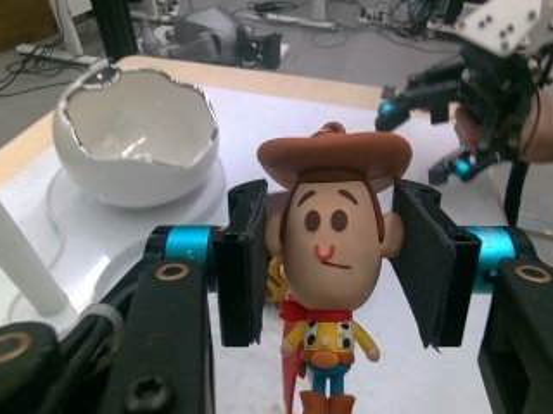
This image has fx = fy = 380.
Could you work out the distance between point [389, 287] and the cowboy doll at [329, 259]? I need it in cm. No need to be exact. 24
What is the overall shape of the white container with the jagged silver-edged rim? Rounded, like a cracked eggshell.
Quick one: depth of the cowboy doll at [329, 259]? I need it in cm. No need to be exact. 9
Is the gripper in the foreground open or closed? The gripper is partly open, with its jaws on either side of the figurine's head.
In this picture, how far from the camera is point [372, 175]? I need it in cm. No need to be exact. 10
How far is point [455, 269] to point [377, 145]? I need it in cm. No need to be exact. 3
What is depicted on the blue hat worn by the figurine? The hat is brown and plain.
